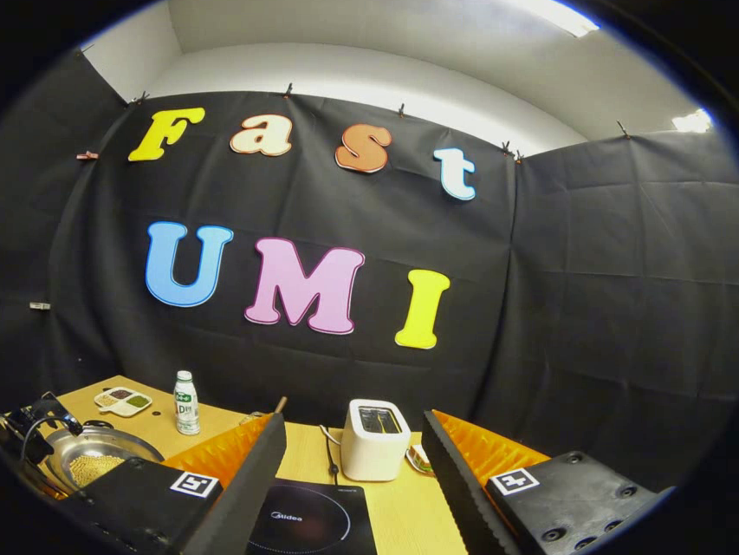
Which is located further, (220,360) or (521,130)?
(521,130)

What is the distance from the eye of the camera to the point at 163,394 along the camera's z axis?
63.0 centimetres

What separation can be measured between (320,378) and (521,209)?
3.812 ft

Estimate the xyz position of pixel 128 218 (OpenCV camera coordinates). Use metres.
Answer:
(-0.890, -0.273, 0.719)

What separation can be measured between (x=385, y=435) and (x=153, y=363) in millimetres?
860

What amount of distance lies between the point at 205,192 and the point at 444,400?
1.288m

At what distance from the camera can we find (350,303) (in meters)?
0.924

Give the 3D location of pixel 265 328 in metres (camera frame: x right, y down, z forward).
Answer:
(-0.342, 0.188, 0.853)

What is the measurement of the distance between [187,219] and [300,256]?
456 mm

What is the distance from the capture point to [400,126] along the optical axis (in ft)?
3.547

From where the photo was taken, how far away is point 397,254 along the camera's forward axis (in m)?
0.981

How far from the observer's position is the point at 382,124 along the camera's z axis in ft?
3.489

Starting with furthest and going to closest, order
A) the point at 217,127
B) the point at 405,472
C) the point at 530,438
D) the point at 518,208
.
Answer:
the point at 518,208 → the point at 217,127 → the point at 530,438 → the point at 405,472

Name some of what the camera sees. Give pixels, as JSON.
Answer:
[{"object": "cooktop", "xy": [313, 532]}, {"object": "pot", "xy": [96, 450]}]

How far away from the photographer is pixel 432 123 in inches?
44.16

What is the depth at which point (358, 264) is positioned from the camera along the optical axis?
0.946 metres

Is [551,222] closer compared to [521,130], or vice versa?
[551,222]

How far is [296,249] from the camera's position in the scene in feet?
2.982
